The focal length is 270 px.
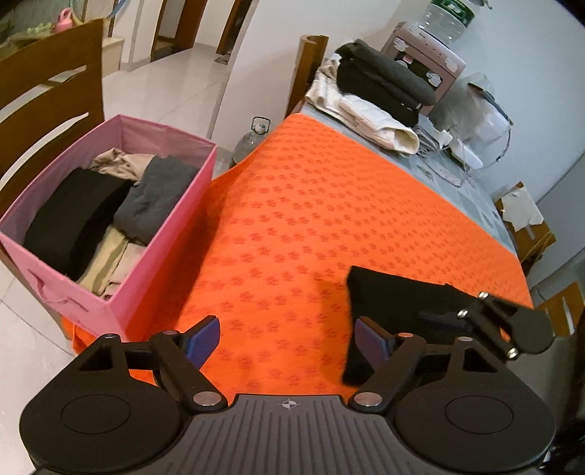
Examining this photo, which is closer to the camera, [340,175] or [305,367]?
[305,367]

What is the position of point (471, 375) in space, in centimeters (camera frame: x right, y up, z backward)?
(5.2, -3.4, -6.1)

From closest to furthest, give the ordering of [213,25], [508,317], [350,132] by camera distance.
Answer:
1. [508,317]
2. [350,132]
3. [213,25]

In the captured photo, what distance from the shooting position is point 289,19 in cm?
85.2

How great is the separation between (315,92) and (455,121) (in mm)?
673

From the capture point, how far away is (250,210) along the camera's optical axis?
30.7cm

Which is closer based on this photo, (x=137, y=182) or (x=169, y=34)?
(x=137, y=182)

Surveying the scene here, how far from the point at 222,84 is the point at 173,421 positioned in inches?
57.21

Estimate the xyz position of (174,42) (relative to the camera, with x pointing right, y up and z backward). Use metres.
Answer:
(-1.448, 2.696, -2.459)

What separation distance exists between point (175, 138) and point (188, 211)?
0.20 m

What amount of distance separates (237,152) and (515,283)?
4.288ft

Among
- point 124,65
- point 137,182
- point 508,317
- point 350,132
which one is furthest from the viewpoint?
point 124,65

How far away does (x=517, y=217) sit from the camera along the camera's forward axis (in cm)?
105.5

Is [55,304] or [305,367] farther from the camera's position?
[55,304]

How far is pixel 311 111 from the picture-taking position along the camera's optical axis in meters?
0.54

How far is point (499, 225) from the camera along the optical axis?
28.51 inches

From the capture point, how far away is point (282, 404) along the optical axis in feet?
0.19

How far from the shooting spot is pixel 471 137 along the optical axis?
0.77m

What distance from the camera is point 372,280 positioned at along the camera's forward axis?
0.911ft

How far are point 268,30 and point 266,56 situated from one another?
0.438 ft

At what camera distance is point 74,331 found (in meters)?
0.42

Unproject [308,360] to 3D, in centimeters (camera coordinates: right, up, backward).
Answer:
(1.8, -9.5, -23.4)

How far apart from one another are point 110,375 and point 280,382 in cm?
17.5
